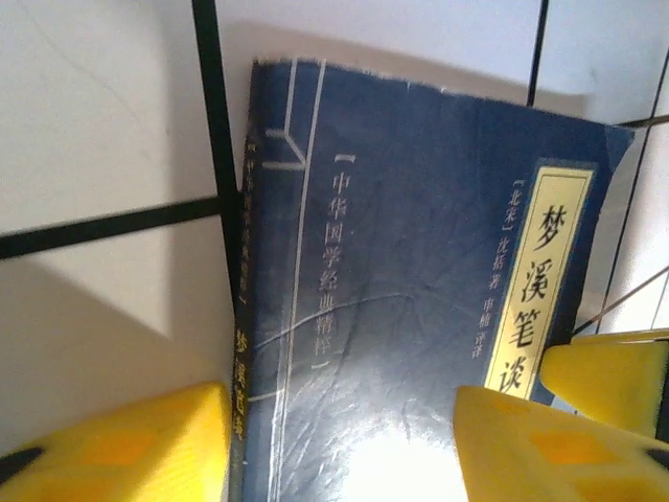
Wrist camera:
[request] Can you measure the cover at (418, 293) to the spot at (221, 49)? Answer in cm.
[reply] Somewhere around 7.0 cm.
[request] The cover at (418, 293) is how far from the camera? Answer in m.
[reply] Maybe 0.105 m.
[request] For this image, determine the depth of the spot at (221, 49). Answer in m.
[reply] Maybe 0.070 m.
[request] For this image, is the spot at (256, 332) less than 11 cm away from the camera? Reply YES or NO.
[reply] YES
